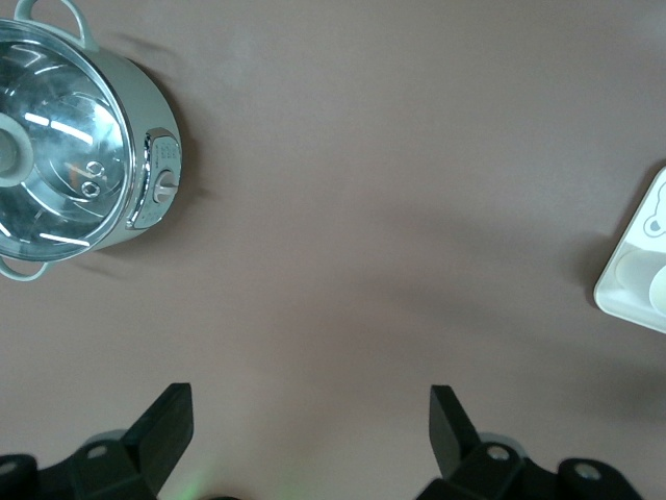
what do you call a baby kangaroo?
a joey

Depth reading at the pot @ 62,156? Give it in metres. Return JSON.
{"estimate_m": 0.497}

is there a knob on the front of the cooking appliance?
yes, there's a knob on its front panel.

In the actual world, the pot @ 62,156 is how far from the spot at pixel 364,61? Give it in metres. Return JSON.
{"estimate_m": 0.395}

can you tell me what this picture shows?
a pale electric cooker with a clear lid and part of a white tray sit on a plain surface, with two black gripper fingers at the bottom.

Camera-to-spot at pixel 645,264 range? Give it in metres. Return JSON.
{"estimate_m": 0.501}

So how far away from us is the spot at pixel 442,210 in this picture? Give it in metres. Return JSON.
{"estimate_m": 0.547}

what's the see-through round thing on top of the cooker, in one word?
lid

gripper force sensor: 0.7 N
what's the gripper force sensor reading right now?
it's reading 0.7 N.

